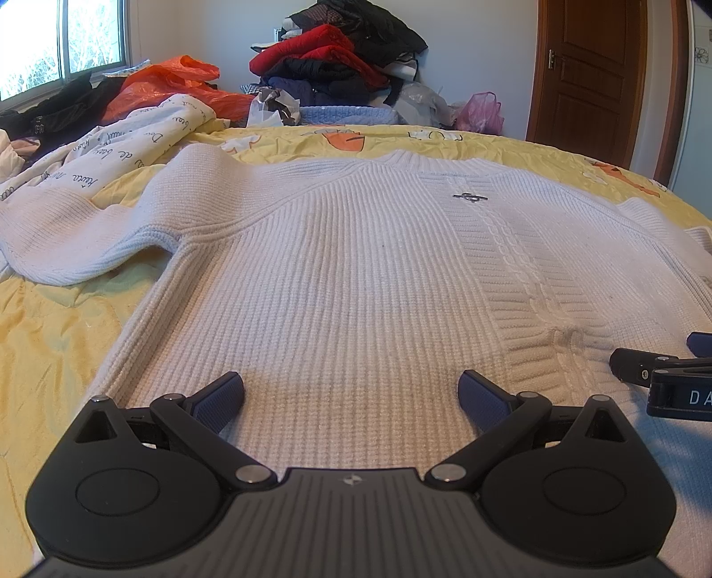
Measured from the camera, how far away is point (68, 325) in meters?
0.17

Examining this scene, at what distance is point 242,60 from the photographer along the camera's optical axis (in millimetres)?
1906

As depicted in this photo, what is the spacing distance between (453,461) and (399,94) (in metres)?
1.88

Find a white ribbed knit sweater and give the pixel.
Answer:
(347, 266)

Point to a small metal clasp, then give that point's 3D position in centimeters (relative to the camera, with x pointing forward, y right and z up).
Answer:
(469,196), at (31.6, 12.1, 10.1)

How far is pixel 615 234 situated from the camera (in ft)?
0.87

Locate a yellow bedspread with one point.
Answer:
(49,338)

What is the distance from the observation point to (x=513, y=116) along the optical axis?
72.31 inches

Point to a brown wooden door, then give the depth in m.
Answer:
[587,75], 1.445 m

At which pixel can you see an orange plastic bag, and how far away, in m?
(169, 89), 0.644 m

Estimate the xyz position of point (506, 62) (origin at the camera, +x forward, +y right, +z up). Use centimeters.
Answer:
(162.1, 101.9, 153.6)

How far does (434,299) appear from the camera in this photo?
187 mm

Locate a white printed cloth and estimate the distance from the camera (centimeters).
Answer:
[111,151], 34.9 centimeters

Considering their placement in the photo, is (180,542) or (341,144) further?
(341,144)

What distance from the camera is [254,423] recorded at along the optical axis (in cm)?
12.7

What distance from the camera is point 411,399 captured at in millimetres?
137

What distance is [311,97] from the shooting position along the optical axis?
4.338ft

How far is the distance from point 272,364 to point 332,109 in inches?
31.12

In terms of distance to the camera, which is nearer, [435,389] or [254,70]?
[435,389]

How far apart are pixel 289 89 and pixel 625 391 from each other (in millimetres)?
1604

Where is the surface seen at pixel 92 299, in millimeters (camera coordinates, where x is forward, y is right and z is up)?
(189, -189, -3)

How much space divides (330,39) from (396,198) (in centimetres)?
147.0

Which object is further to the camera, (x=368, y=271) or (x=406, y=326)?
(x=368, y=271)
